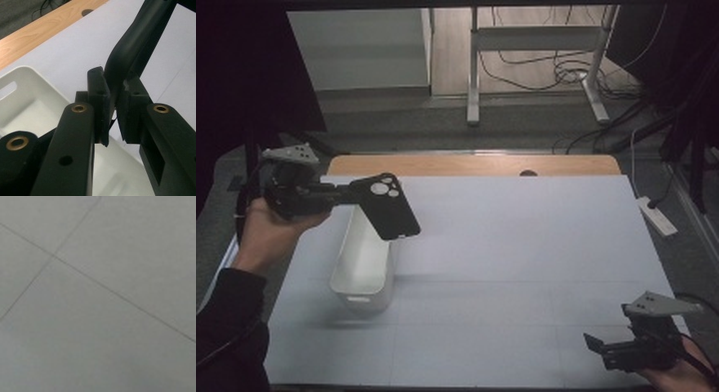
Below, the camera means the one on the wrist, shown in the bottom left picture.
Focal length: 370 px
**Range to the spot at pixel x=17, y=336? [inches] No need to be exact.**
7 in

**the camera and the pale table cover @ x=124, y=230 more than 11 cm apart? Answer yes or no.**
Yes

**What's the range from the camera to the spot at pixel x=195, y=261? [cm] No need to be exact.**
18 cm

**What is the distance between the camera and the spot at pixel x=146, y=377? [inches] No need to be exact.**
7 in

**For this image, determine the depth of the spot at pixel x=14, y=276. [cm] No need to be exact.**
19 cm

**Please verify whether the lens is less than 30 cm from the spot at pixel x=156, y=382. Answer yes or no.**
Yes

